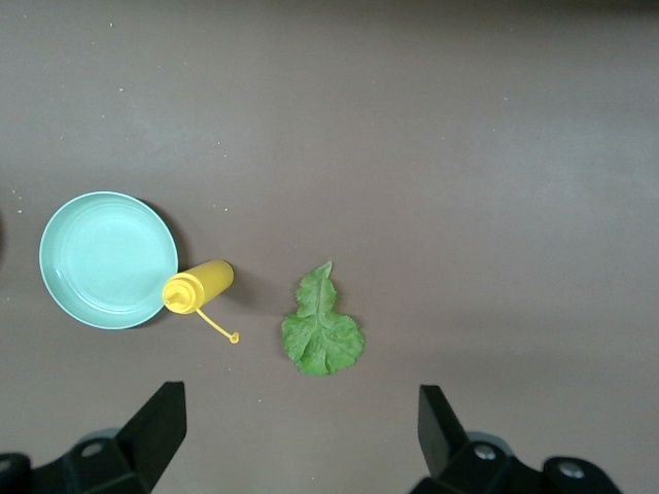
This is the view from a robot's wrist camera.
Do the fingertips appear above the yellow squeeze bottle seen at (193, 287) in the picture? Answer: No
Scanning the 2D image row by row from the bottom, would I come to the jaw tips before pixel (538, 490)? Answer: No
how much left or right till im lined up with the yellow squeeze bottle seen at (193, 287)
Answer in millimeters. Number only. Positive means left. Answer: 142
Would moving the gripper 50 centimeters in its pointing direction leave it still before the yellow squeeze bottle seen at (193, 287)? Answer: No
